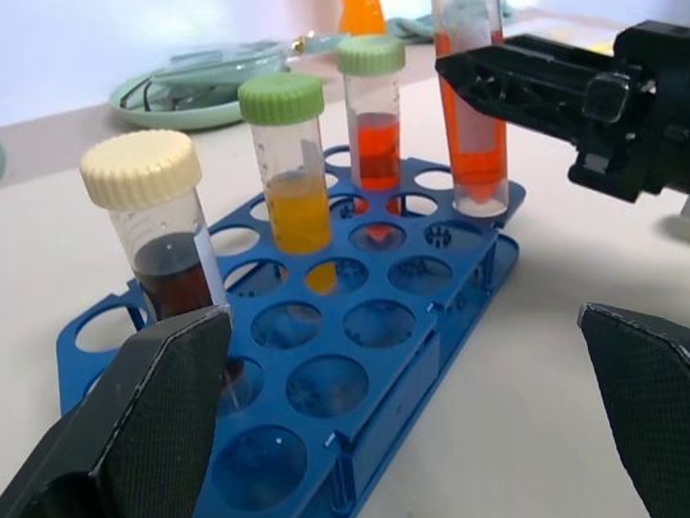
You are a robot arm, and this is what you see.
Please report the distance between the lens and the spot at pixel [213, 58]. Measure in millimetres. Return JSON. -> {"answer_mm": 528}
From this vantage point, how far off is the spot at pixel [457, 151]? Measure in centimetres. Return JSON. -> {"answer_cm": 24.1}
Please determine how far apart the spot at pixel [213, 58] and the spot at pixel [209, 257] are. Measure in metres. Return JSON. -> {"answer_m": 0.414}
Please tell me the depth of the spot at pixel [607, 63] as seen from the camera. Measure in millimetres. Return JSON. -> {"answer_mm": 189}
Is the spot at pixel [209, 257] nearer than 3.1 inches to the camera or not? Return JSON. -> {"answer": false}
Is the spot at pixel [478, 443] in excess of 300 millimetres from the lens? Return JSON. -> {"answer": false}
